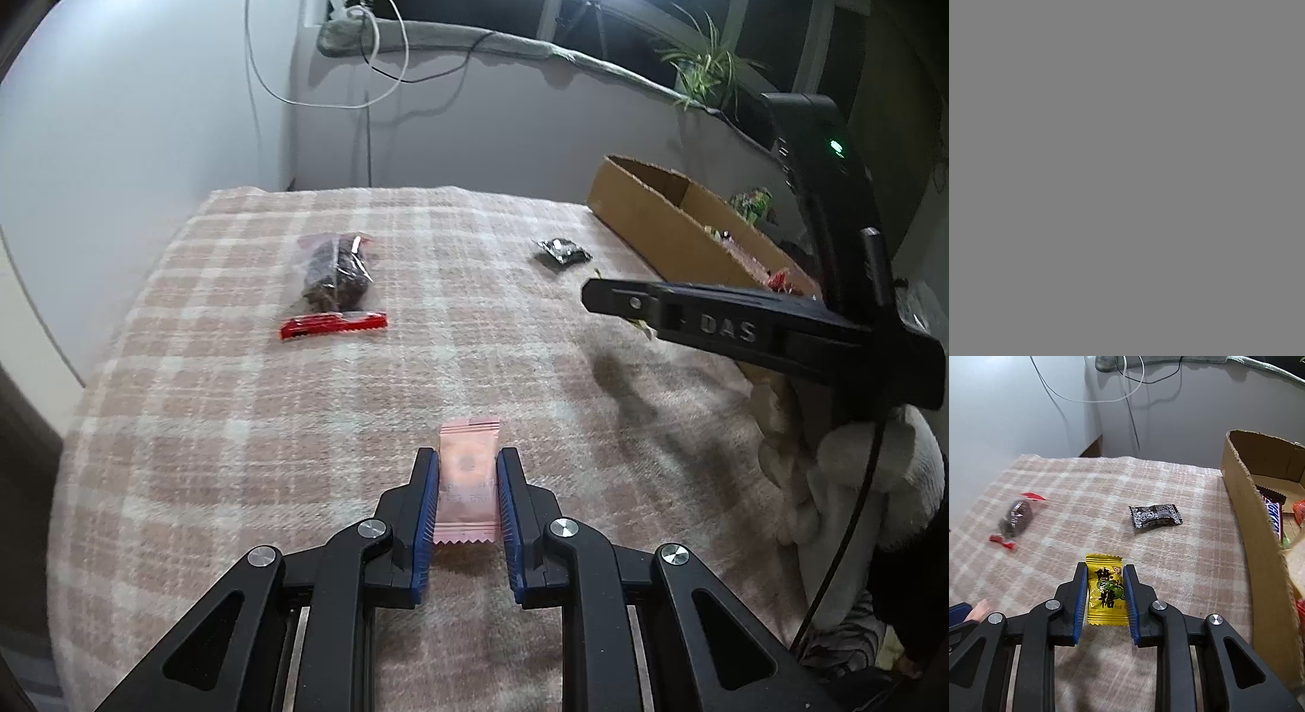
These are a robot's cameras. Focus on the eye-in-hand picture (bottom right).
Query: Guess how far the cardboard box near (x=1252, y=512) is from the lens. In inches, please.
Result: Close to 4.9 inches.
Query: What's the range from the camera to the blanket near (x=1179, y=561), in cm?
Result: About 15.8 centimetres.
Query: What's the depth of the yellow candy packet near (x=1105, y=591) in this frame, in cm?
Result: Roughly 11.2 centimetres.
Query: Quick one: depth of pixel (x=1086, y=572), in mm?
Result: 110 millimetres or so.
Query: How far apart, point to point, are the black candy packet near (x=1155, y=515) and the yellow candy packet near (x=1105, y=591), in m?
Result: About 0.094 metres apart.
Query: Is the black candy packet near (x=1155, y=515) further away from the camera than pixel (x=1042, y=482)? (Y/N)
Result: N
